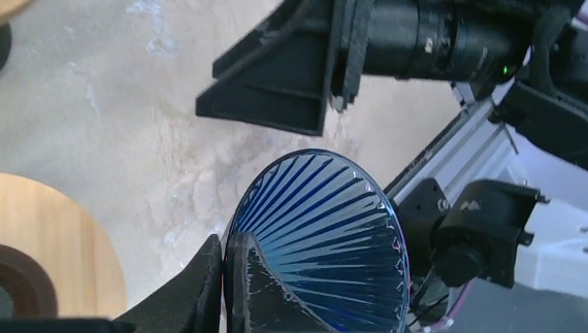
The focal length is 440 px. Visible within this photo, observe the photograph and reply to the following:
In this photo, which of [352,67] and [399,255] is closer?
[399,255]

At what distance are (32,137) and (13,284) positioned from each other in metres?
0.170

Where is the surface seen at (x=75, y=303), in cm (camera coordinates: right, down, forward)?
(-9.5, 6.0, 18.4)

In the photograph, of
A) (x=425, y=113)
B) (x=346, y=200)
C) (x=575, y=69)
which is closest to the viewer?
(x=346, y=200)

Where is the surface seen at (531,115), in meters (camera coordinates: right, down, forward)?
(0.137, -0.029, 0.267)

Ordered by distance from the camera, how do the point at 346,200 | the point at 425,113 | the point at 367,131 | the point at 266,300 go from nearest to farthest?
the point at 266,300 < the point at 346,200 < the point at 367,131 < the point at 425,113

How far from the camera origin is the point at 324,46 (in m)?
0.248

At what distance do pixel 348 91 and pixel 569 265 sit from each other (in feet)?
0.739

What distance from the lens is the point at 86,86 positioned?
338 millimetres

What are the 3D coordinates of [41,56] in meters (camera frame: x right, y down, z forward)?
(-0.193, -0.085, 0.322)

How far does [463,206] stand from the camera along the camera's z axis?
411 millimetres

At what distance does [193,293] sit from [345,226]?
3.95 inches

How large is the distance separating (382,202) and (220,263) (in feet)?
0.296

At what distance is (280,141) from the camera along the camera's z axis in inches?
17.39

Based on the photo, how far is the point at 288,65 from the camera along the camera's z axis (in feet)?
0.837

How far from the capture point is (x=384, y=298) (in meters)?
0.181

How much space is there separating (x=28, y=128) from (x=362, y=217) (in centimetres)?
26.1

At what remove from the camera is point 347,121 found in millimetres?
501

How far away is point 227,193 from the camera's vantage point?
15.66 inches

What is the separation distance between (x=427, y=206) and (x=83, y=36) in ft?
1.344

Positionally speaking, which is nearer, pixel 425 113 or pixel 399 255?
pixel 399 255

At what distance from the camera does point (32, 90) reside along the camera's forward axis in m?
0.314

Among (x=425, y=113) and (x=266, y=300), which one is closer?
(x=266, y=300)
